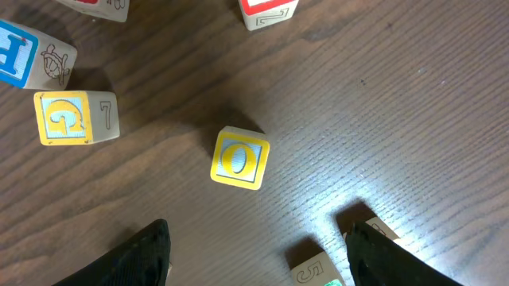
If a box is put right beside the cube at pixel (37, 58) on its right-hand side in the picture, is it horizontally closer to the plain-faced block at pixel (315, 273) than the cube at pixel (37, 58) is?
Yes
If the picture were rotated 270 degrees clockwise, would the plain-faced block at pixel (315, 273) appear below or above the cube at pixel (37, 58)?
Above
